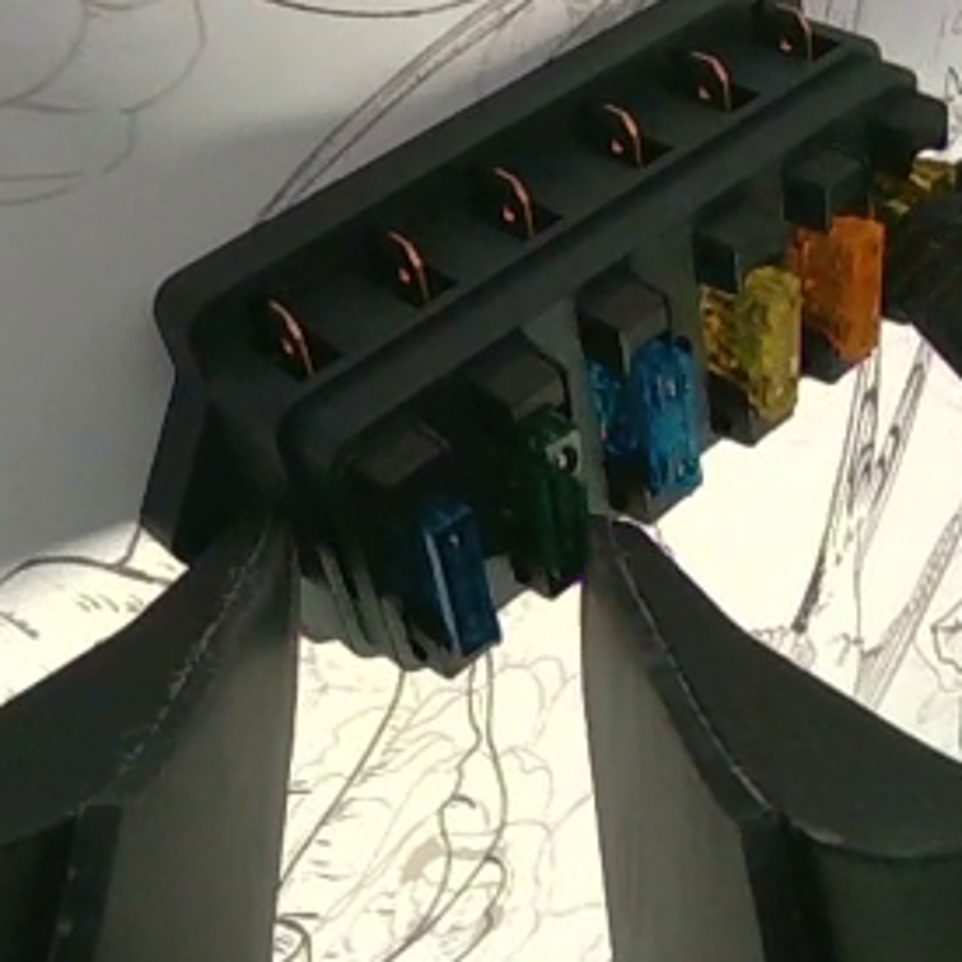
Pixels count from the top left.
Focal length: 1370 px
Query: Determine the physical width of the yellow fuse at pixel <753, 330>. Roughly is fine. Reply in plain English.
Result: The true width of the yellow fuse at pixel <753, 330> is 1 centimeter.
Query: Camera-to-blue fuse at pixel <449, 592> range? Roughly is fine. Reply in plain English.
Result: The range from the camera to the blue fuse at pixel <449, 592> is 13 centimeters.
